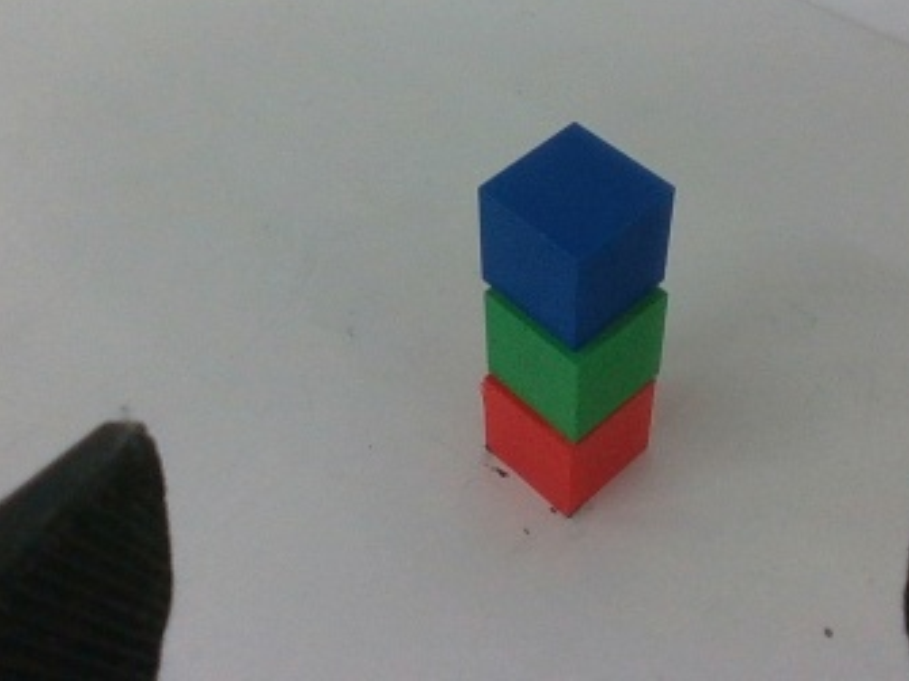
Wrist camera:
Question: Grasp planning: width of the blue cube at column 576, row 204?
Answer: The estimated width of the blue cube at column 576, row 204 is 0.069 metres.

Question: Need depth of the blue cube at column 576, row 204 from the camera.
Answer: From the lens, the blue cube at column 576, row 204 is about 0.421 metres away.

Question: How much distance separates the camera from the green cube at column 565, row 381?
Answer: From the lens, the green cube at column 565, row 381 is about 0.449 metres away.

